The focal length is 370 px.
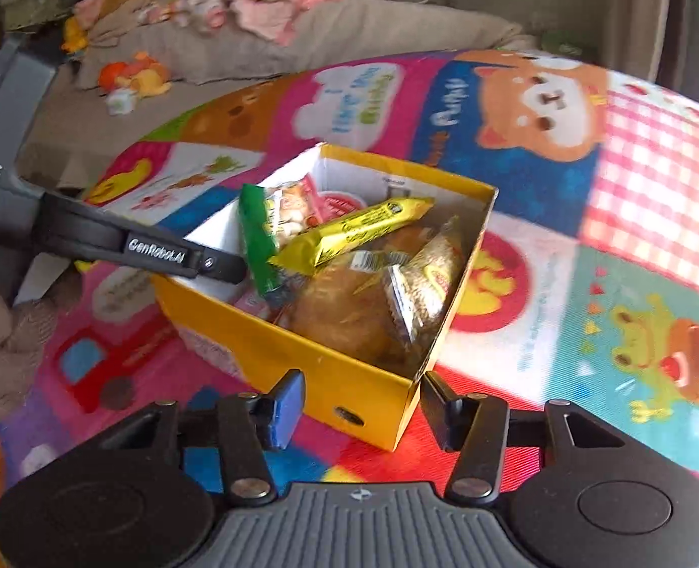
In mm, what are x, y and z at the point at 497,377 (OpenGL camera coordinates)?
(101, -64, -236)

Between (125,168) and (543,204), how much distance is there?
682 millimetres

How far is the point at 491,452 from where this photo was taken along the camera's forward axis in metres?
0.066

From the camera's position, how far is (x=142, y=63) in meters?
1.152

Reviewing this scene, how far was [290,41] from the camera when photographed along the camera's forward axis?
3.318ft

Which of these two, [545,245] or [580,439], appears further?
[545,245]

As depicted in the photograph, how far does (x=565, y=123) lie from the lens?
1.039 feet

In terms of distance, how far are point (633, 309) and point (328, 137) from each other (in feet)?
1.270

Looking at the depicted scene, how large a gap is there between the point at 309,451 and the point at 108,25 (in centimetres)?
216.1

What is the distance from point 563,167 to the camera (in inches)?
12.65

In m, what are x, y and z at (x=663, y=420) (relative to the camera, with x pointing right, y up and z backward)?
(0.238, -0.103, -0.195)

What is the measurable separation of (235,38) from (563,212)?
4.107ft

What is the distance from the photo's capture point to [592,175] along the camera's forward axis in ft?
1.010

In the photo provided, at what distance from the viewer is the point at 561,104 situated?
320 millimetres

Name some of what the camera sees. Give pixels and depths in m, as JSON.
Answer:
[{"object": "box", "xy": [336, 383], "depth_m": 0.149}]

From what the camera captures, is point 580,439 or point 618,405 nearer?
point 580,439

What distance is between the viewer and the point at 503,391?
0.749ft

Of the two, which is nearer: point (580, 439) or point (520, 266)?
point (580, 439)
